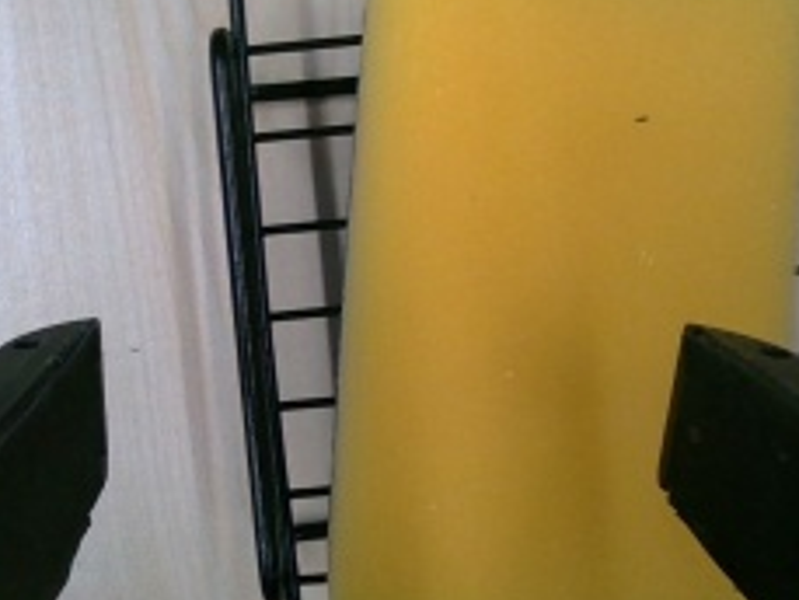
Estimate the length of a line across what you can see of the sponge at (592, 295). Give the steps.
Physical size: about 7.0 cm
Edge pixels: (348, 278), (790, 310)
Apparent size = sqrt((790 - 348)^2 + (310 - 278)^2) = 443 px
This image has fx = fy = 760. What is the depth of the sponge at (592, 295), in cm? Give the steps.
Distance = focal length * physical size / apparent size = 760 * 7.0 / 443 = 12.0 cm
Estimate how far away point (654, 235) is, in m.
0.117
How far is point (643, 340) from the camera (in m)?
0.117
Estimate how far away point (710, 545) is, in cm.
8.6
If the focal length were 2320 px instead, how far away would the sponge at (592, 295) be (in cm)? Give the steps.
Distance = focal length * physical size / apparent size = 2320 * 7.0 / 443 = 36.7 cm
